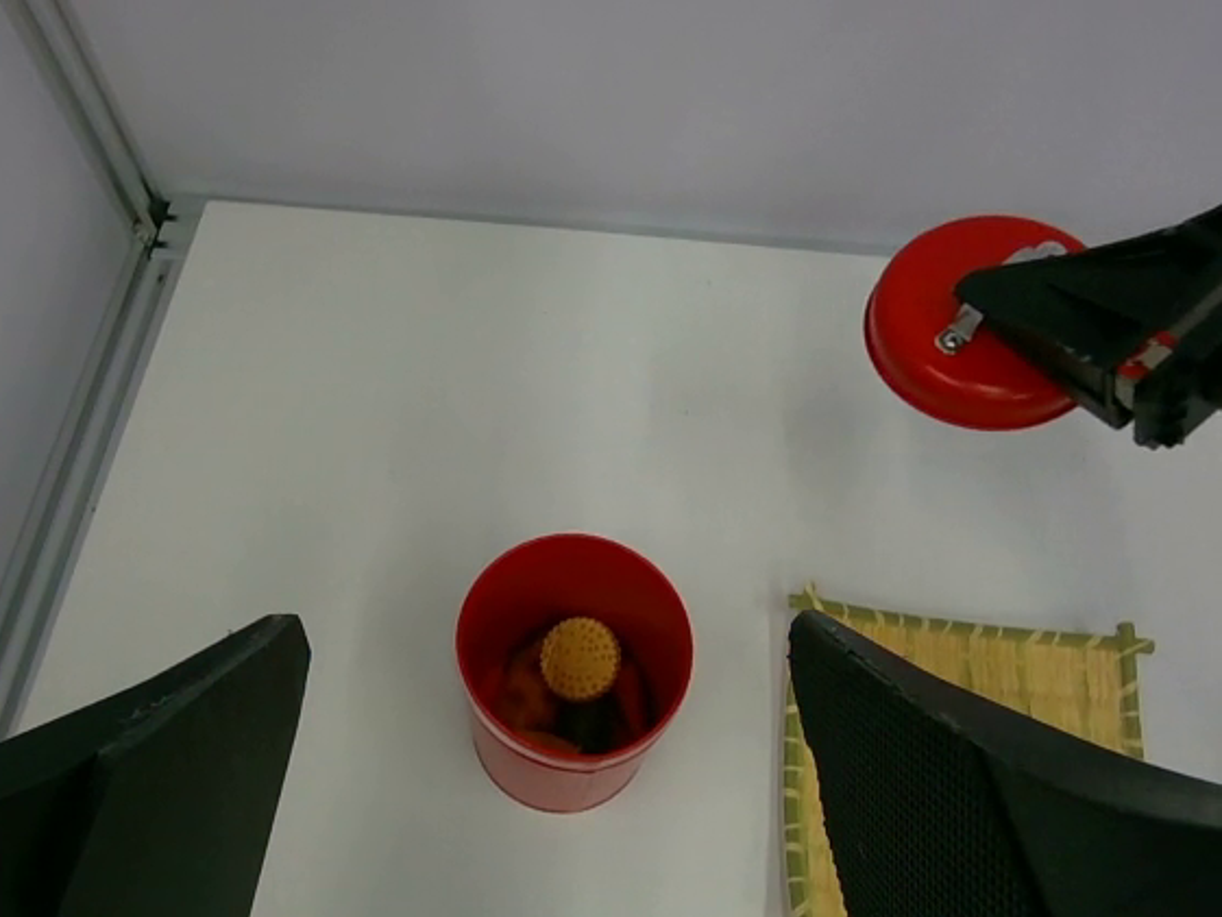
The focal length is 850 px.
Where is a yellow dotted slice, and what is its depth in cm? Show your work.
Position in the image: (580, 658)
Endpoints: (580, 617), (580, 700)
Size in the image = 700 - 617 = 83 px
Actual size ≈ 4.7 cm
Distance from the camera = focal length × actual size / size in the image = 850 × 4.7 / 83 = 48.1 cm
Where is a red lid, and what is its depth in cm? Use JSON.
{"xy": [983, 386], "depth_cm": 36.3}
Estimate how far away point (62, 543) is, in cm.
56.7
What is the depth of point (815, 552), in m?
0.563
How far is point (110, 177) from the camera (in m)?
0.667
